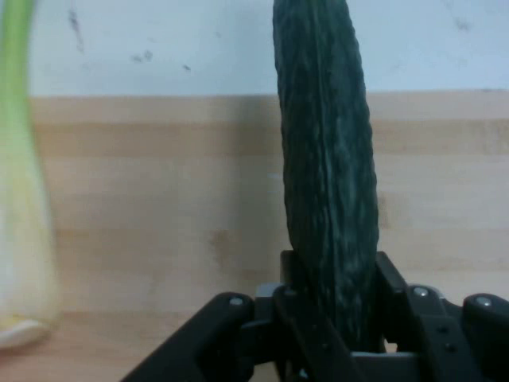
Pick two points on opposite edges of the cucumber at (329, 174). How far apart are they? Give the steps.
Actual size ≈ 3.0 cm
Edge pixels: (284, 178), (374, 171)
Size in the image = √((374 - 284)² + (178 - 171)²) = 90 px
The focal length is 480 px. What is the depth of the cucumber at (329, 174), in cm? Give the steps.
Depth = focal length × actual size / size in the image = 480 × 3.0 / 90 = 16.0 cm
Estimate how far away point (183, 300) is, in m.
0.275
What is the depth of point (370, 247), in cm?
15.2
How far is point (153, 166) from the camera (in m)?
0.300
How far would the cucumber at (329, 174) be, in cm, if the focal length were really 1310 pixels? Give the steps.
Depth = focal length × actual size / size in the image = 1310 × 3.0 / 90 = 43.7 cm
